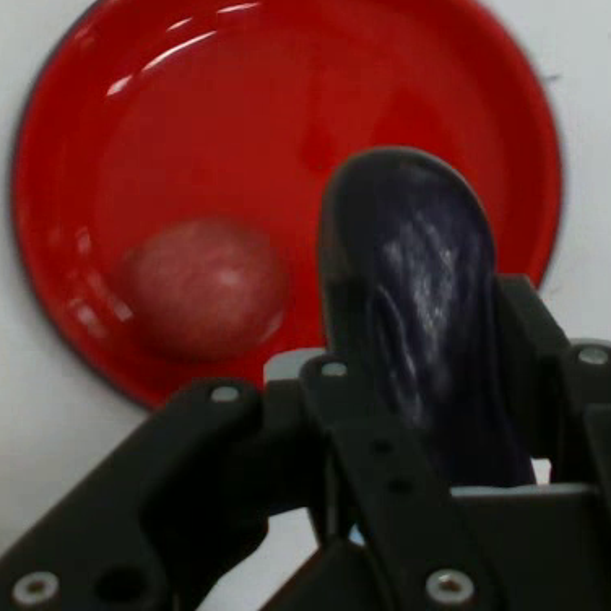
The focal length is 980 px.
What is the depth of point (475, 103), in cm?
45.4
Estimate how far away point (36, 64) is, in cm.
48.8
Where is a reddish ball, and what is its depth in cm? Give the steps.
Position in the image: (207, 285)
Edges: (137, 321), (278, 257)
Size in the image = √((278 − 137)² + (321 − 257)²) = 155 px
True size ≈ 6.3 cm
Depth = focal length × true size / size in the image = 980 × 6.3 / 155 = 39.8 cm
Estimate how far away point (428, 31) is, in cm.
46.4
